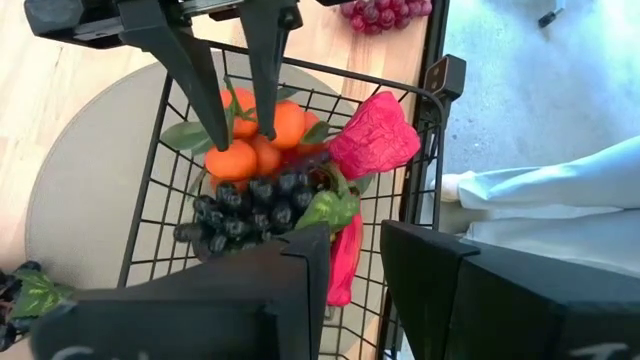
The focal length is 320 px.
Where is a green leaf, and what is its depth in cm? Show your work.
Position in the image: (185, 134)
Endpoints: (176, 124), (191, 148)
Size in the image = √((191 − 176)² + (148 − 124)²) = 28 px
Actual size ≈ 2.2 cm
Distance = focal length × actual size ÷ size in the image = 320 × 2.2 ÷ 28 = 25.1 cm
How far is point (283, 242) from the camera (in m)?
0.078
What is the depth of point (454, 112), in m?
1.589
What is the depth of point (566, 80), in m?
1.789
